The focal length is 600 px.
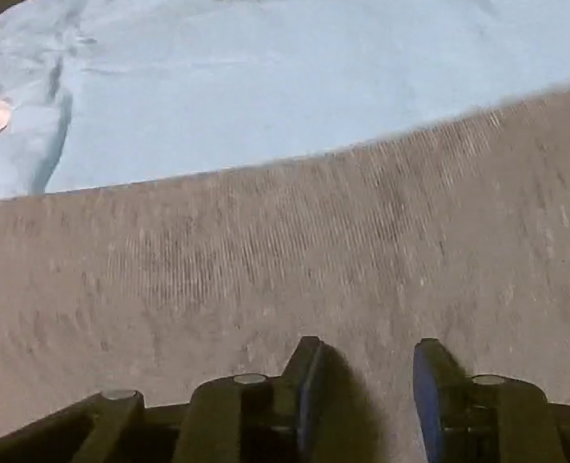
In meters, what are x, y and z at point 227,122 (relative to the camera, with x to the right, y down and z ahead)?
(-0.027, -0.050, 0.275)

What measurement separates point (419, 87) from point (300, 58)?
7.2 centimetres

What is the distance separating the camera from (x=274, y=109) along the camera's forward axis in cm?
27.2

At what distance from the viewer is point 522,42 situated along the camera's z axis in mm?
254

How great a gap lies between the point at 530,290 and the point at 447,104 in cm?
12.5

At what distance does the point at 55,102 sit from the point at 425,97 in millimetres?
225

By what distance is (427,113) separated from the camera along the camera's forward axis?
0.239 metres

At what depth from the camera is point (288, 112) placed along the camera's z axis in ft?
0.878

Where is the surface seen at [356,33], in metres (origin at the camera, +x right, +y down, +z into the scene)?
(0.036, -0.104, 0.299)

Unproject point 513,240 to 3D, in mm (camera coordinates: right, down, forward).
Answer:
(58, 2, 143)

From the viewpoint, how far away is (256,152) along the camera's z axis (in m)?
0.254

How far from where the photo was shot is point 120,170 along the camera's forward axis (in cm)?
27.4

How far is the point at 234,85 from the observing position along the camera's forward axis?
29.6 centimetres

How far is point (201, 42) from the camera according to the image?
34.1 cm

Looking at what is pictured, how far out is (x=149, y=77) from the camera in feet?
1.078
